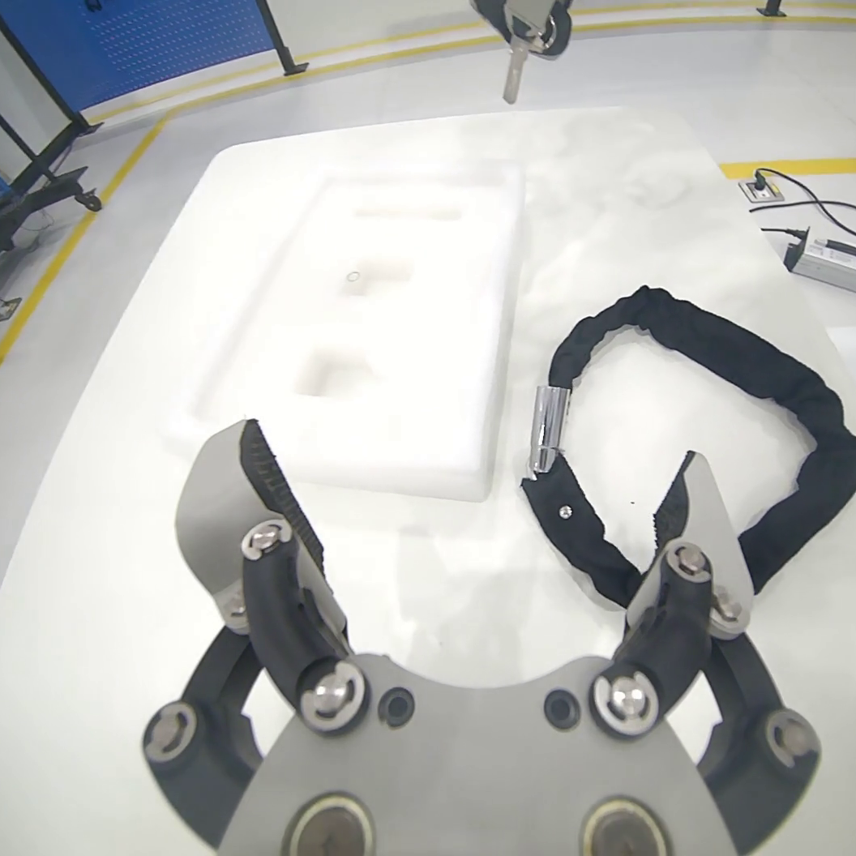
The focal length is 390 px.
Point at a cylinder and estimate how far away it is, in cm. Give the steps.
Location: (551, 424)
Endpoints: (541, 473), (554, 386)
Apparent size = √((554 - 541)² + (473 - 386)²) = 88 px
True size ≈ 5.1 cm
Distance from the camera = focal length × true size / apparent size = 390 × 5.1 / 88 = 22.6 cm
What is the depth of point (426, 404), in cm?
23.1
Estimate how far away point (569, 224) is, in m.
0.362
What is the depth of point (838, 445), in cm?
21.8
